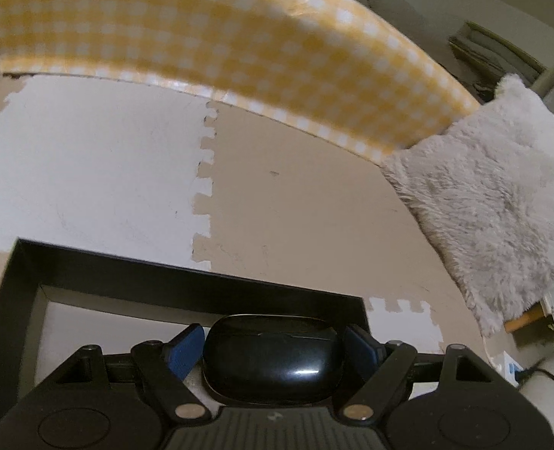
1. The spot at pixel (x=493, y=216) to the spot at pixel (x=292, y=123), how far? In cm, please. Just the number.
33.8
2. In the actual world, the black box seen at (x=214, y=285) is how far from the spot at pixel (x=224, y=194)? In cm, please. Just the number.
14.3
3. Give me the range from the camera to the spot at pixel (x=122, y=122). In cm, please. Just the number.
26.6
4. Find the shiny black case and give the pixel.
(x=272, y=359)
